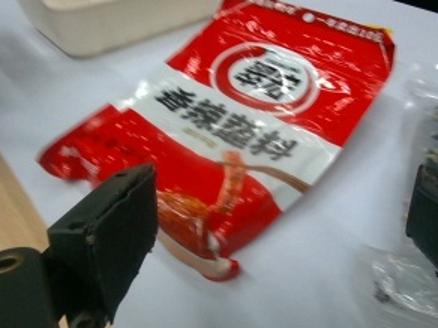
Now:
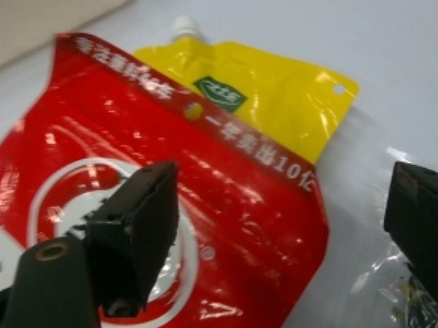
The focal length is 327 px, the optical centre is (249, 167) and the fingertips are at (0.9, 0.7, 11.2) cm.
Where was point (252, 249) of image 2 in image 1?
[349, 72]
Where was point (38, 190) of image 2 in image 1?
[214, 60]
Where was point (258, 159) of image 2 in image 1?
[348, 32]
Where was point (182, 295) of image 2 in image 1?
[313, 94]
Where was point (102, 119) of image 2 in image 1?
[252, 26]
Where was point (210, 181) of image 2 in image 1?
[321, 46]
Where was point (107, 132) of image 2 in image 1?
[255, 32]
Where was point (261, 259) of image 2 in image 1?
[355, 76]
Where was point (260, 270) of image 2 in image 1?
[356, 80]
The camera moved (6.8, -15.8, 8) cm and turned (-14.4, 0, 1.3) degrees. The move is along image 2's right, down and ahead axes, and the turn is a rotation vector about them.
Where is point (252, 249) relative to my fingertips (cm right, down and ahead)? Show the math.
Same point in image 1: (349, 72)
Lens distortion: small
Without the rotation = (349, 72) rotated by (14.4, 0, -1.3) degrees = (357, -29)
Parallax in y = -29 − 249 = -278 px
Pixels from centre = -29 − 167 = -196 px
Depth = (focal length × move down − pixels from centre × move ahead) ÷ parallax = (327 × (-15.8) − (-196) × 8) ÷ (-278) = (-5166.6 − (-1568)) ÷ (-278) = -3598.6 ÷ (-278) = 12.9 cm
Right of the camera = (x − centre x) × depth ÷ focal length = (252 − 249) × 12.9 ÷ 327 = 0.1 cm
Down from the camera = (y − centre y) × depth ÷ focal length = (249 − 167) × 12.9 ÷ 327 = 3.2 cm
Offset = (right, down, depth) − fingertips = (0.1, 3.2, 12.9) − (0.9, 0.7, 11.2) = (-0.8, 2.5, 1.7) cm
Would the fingertips close on that exact spot? no
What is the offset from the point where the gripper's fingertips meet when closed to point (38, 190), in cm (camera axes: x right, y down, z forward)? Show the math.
Same point in image 1: (214, 60)
Lens distortion: small
Without the rotation = (214, 60) rotated by (14.4, 0, -1.3) degrees = (206, -40)
Parallax in y = -40 − 190 = -230 px
Pixels from centre = -40 − 167 = -207 px
Depth = (focal length × move down − pixels from centre × move ahead) ÷ parallax = (327 × (-15.8) − (-207) × 8) ÷ (-230) = (-5166.6 − (-1656)) ÷ (-230) = -3510.6 ÷ (-230) = 15.3 cm
Right of the camera = (x − centre x) × depth ÷ focal length = (38 − 249) × 15.3 ÷ 327 = -9.9 cm
Down from the camera = (y − centre y) × depth ÷ focal length = (190 − 167) × 15.3 ÷ 327 = 1.1 cm
Offset = (right, down, depth) − fingertips = (-9.9, 1.1, 15.3) − (0.9, 0.7, 11.2) = (-10.8, 0.4, 4.1) cm
Would the fingertips close on that exact spot? no
